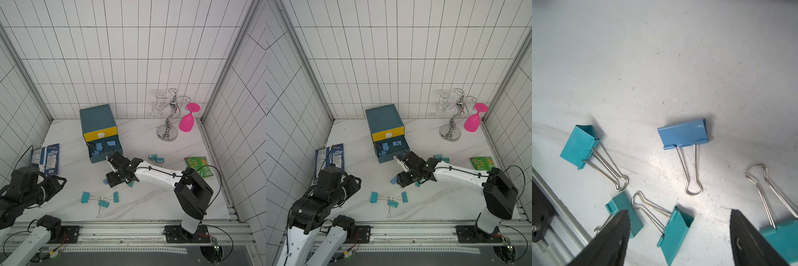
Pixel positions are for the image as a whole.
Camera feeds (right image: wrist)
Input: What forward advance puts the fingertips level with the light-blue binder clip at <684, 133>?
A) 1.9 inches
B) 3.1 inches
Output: B)
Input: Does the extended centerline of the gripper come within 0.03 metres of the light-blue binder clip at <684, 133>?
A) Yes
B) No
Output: A)
